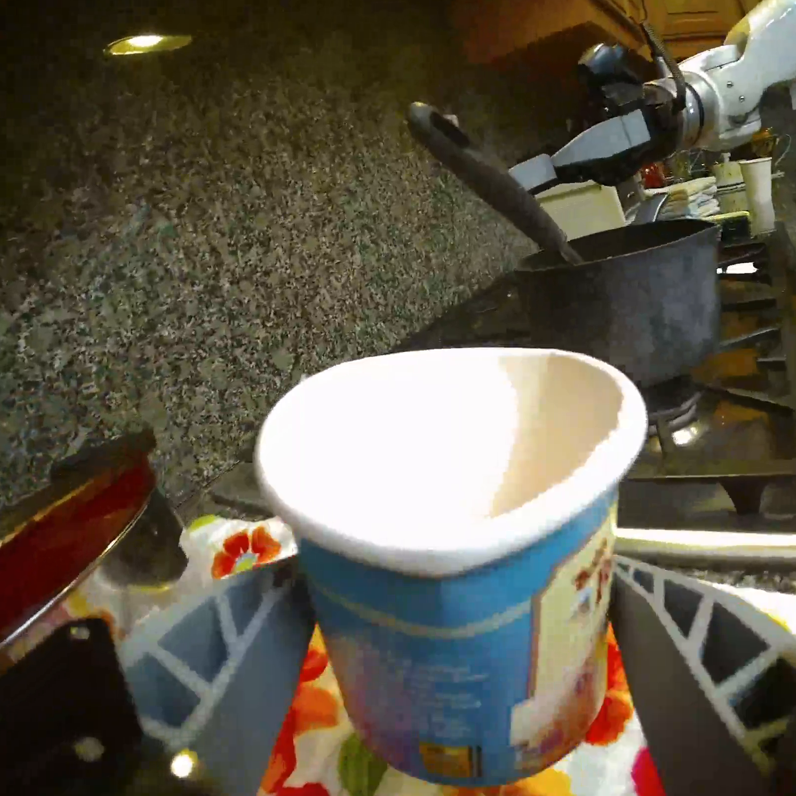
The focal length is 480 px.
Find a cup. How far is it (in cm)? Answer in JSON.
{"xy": [442, 484], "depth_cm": 14.3}
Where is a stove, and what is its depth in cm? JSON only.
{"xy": [755, 470], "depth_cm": 22.3}
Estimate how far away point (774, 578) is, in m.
0.202
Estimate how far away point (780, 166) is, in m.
1.725
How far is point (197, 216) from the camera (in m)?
0.487
